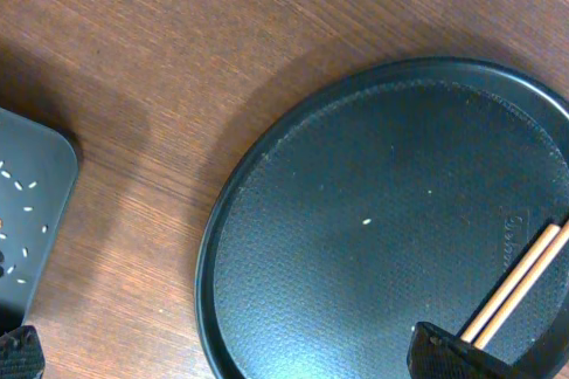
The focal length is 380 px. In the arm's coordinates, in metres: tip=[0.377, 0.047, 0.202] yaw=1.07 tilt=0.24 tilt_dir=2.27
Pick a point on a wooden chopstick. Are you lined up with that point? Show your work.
Wooden chopstick: pixel (543, 252)
Where the gripper would land: (204, 191)
Gap right in the picture ≈ 0.308 m
Gap up in the picture ≈ -0.056 m
Picture right, in the arm's axes = (cos(yaw), sin(yaw)) = (cos(1.07), sin(1.07)) = (0.480, 0.877)
Picture up, in the arm's axes = (-sin(yaw), cos(yaw)) = (-0.877, 0.480)
Move = gap right × picture right + gap up × picture up = 0.308 × (0.480, 0.877) + (-0.056) × (-0.877, 0.480) = (0.197, 0.243) m
New position = tip + move = (0.377, 0.047) + (0.197, 0.243) = (0.574, 0.290) m
Length of the move = √(0.197² + 0.243²) = 0.313 m
Lined up (within 0.02 m)? 0.313 ≥ 0.02, so no
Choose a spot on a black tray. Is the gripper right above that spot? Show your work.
Black tray: pixel (395, 191)
Where the gripper would land: (204, 191)
Gap right in the picture ≈ 0.159 m
Gap up in the picture ≈ 0.001 m
Picture right, in the arm's axes = (cos(yaw), sin(yaw)) = (cos(1.07), sin(1.07)) = (0.480, 0.877)
Picture up, in the arm's axes = (-sin(yaw), cos(yaw)) = (-0.877, 0.480)
Move = gap right × picture right + gap up × picture up = 0.159 × (0.480, 0.877) + 0.001 × (-0.877, 0.480) = (0.075, 0.140) m
New position = tip + move = (0.377, 0.047) + (0.075, 0.140) = (0.452, 0.187) m
Length of the move = √(0.075² + 0.140²) = 0.159 m
Lined up (within 0.02 m)? 0.159 ≥ 0.02, so no
